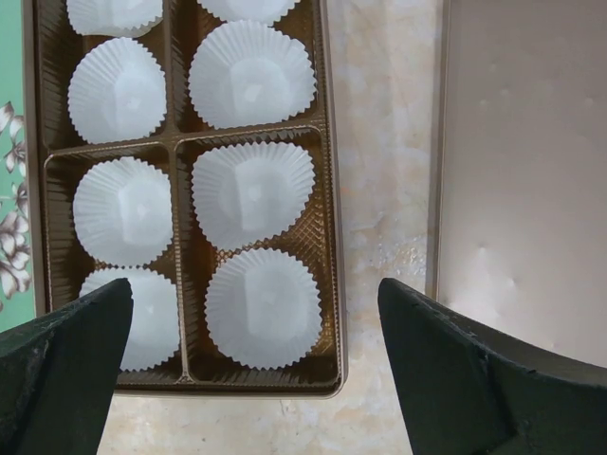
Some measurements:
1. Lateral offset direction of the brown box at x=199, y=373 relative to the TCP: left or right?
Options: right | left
left
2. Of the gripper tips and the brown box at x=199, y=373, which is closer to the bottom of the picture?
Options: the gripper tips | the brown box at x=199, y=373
the brown box at x=199, y=373
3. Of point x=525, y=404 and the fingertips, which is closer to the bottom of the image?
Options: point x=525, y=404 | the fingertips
point x=525, y=404
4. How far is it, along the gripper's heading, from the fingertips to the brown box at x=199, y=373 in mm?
17mm
